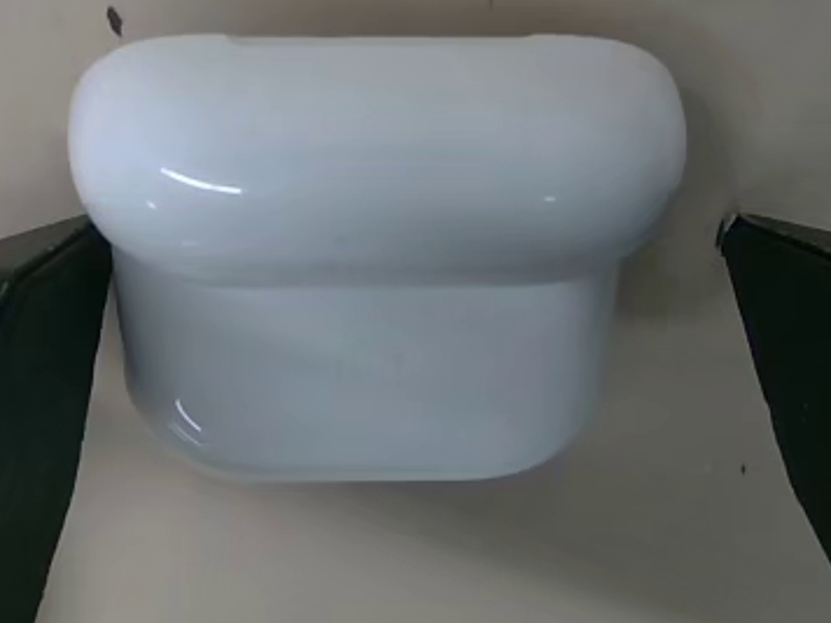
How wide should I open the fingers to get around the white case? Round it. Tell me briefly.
Around 2 in across.

